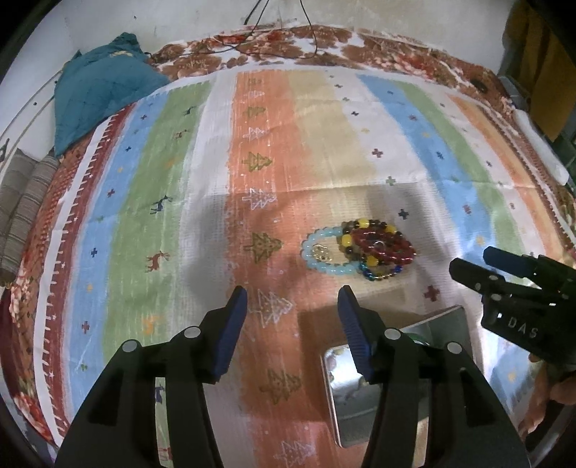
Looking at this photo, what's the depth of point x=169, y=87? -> Point x=169, y=87 sits 427 mm from the camera.
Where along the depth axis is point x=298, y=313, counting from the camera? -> Judging by eye, point x=298, y=313 is 212 mm from the camera.
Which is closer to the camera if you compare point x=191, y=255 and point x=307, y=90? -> From the camera's viewpoint, the closer of point x=191, y=255 and point x=307, y=90 is point x=191, y=255.
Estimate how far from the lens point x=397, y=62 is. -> Point x=397, y=62 is at a depth of 524 mm.
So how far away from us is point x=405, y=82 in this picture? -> Looking through the camera, point x=405, y=82 is about 473 mm away.
